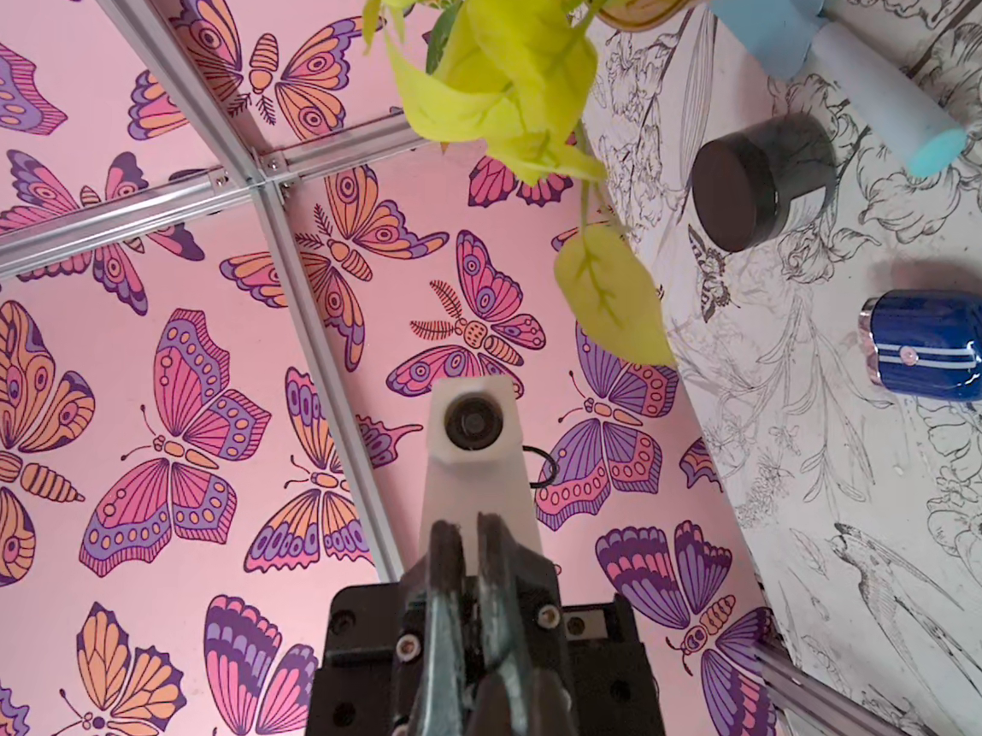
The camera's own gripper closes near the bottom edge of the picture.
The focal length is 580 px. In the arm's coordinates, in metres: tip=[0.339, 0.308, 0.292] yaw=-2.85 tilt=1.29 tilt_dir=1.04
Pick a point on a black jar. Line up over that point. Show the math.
Black jar: pixel (760, 179)
Where the gripper would land: right of the image
Offset right in the image ≈ -0.180 m
Offset up in the image ≈ -0.167 m
Image right, in the arm's axes = (cos(yaw), sin(yaw)) = (cos(-2.85), sin(-2.85)) = (-0.958, -0.287)
Image up, in the arm's axes = (-sin(yaw), cos(yaw)) = (0.287, -0.958)
Move = offset right × image right + offset up × image up = -0.180 × (-0.958, -0.287) + (-0.167) × (0.287, -0.958) = (0.125, 0.212) m
New position = tip + move = (0.339, 0.308) + (0.125, 0.212) = (0.464, 0.520) m
Distance to move = √(0.125² + 0.212²) = 0.246 m
Lined up already (within 0.02 m)? 0.246 ≥ 0.02, so no
